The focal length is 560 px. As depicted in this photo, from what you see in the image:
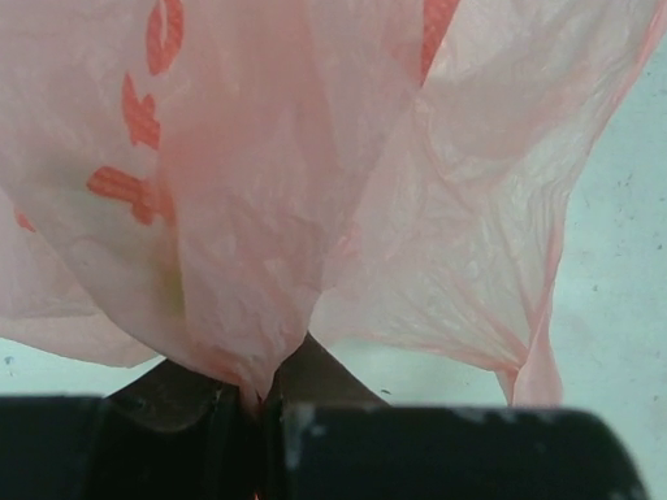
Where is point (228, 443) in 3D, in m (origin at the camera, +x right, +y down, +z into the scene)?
(-0.014, 0.025, 0.074)

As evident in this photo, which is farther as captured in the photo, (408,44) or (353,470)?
(408,44)

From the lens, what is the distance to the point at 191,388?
0.262 feet

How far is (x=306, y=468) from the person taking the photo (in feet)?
0.101

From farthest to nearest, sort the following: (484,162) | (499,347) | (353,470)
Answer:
(499,347) → (484,162) → (353,470)

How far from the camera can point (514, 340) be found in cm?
29.6

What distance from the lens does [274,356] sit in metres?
0.097

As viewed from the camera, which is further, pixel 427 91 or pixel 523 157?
pixel 523 157

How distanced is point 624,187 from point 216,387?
26.3cm

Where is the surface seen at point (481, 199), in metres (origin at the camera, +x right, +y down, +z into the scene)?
(0.068, -0.024, 0.268)

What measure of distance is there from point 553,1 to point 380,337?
0.168 meters

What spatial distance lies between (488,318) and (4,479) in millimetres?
277

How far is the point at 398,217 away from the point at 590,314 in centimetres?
12.3

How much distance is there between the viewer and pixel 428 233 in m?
0.264

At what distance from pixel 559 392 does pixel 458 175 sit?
0.449 ft

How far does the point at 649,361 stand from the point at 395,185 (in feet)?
0.602

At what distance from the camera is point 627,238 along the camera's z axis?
0.295 meters

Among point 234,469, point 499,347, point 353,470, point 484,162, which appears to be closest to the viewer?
point 353,470

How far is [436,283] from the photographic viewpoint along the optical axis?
27.3cm

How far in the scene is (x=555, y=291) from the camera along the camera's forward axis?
0.959 feet

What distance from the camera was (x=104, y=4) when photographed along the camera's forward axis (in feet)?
0.609

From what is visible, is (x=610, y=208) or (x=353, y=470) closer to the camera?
(x=353, y=470)

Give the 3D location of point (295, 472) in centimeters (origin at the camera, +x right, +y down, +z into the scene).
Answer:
(-0.2, 1.2, 3.1)
